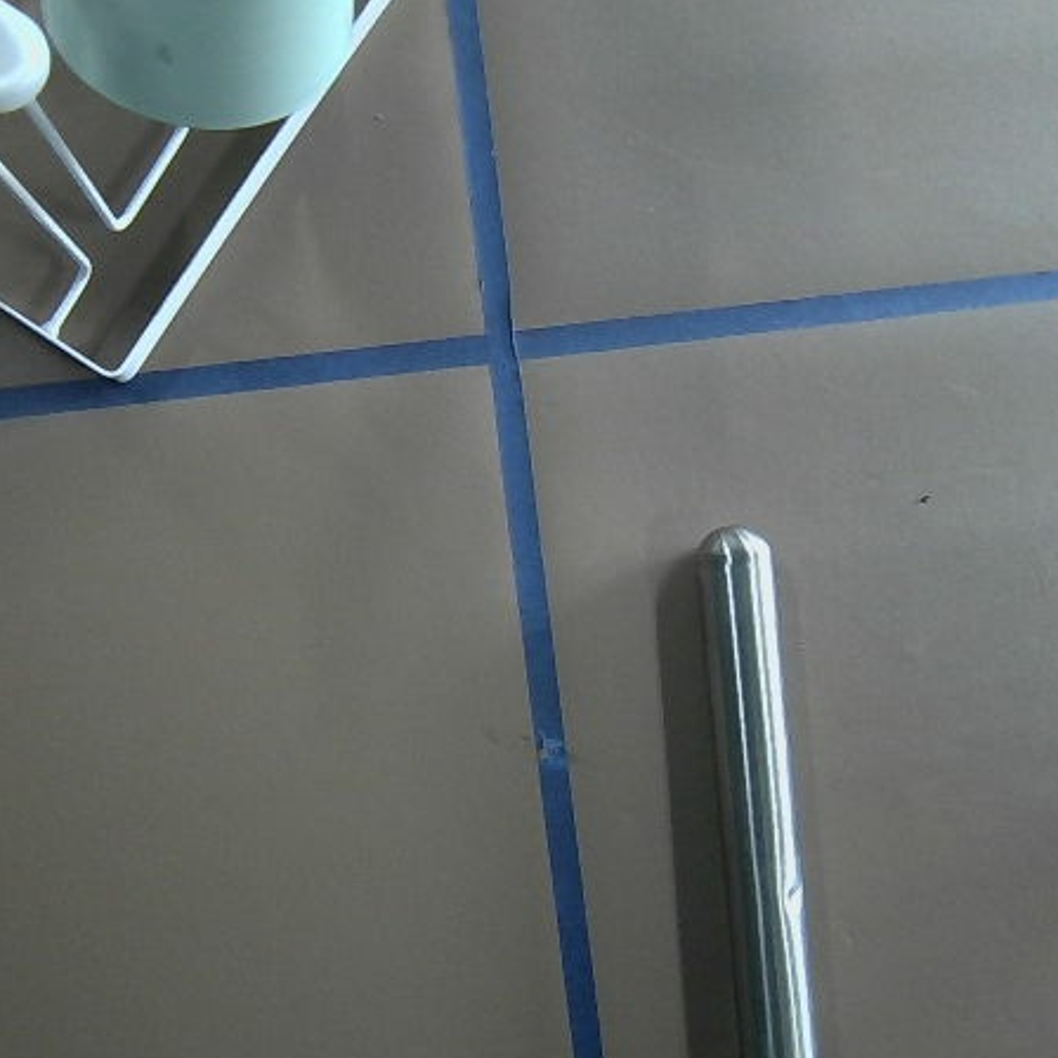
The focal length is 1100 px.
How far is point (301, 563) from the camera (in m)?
0.35
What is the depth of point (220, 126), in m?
0.26
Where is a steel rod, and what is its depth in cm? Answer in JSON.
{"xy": [754, 806], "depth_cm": 34.8}
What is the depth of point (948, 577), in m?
0.37
